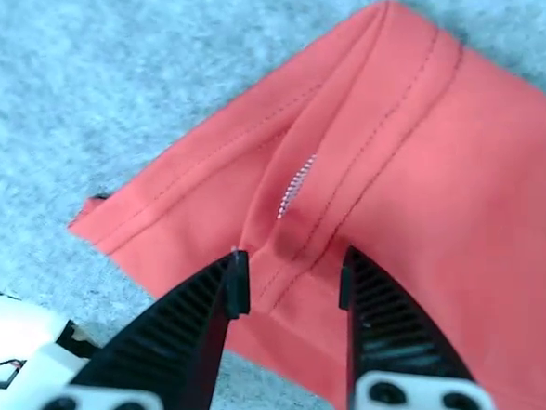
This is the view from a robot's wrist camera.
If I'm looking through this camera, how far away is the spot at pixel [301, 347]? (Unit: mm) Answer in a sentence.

The depth of the spot at pixel [301, 347] is 175 millimeters.

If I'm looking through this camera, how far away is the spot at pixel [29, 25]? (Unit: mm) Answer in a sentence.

The depth of the spot at pixel [29, 25] is 122 millimeters.

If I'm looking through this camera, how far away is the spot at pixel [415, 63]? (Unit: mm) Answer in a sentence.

The depth of the spot at pixel [415, 63] is 106 millimeters.

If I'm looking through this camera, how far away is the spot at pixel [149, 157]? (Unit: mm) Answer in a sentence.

The depth of the spot at pixel [149, 157] is 147 millimeters.

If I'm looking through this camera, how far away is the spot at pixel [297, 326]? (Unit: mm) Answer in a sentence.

The depth of the spot at pixel [297, 326] is 167 millimeters.

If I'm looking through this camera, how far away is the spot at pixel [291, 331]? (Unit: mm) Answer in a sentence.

The depth of the spot at pixel [291, 331] is 170 millimeters.

